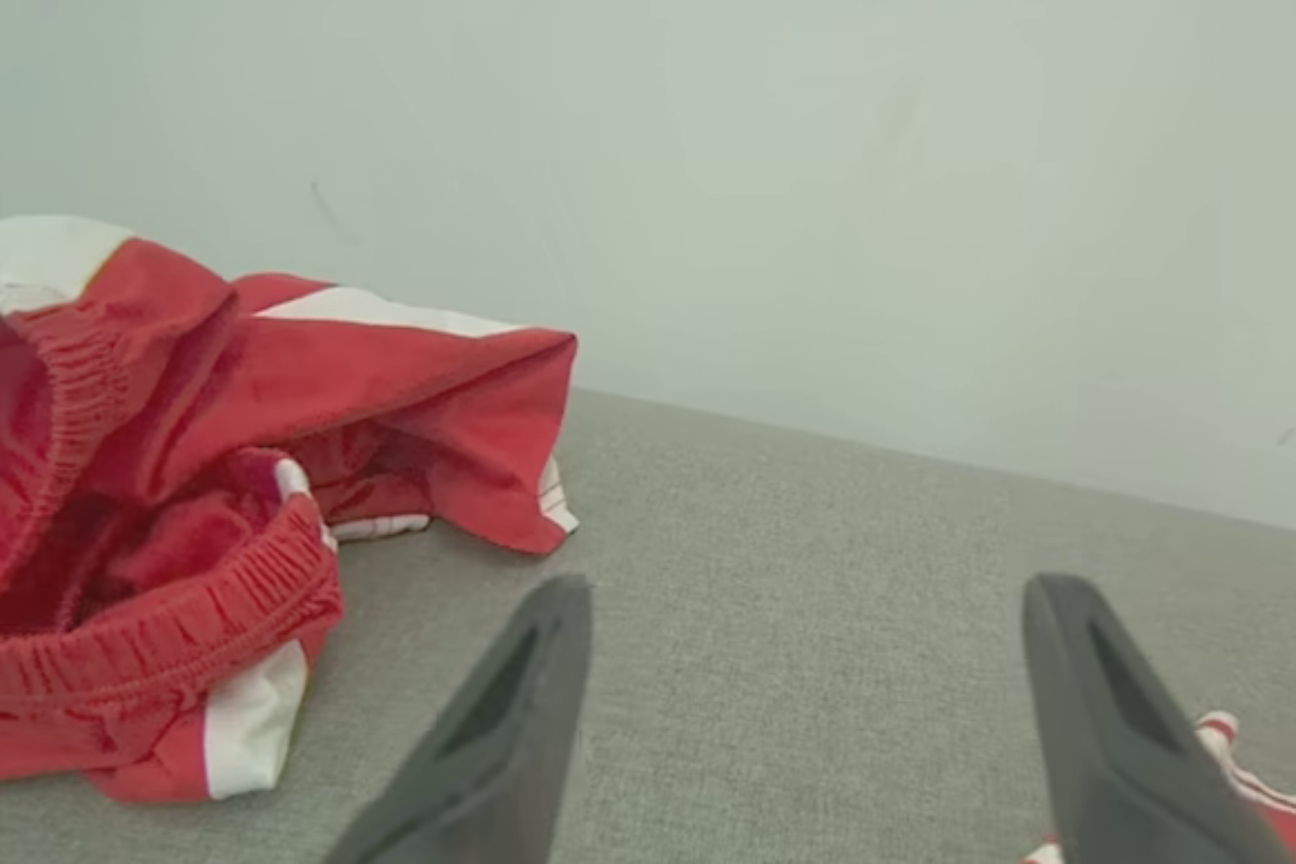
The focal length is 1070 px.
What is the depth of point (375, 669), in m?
0.285
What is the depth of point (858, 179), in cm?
58.2
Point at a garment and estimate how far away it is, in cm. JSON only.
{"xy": [65, 464], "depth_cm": 22.3}
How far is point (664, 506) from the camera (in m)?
0.383
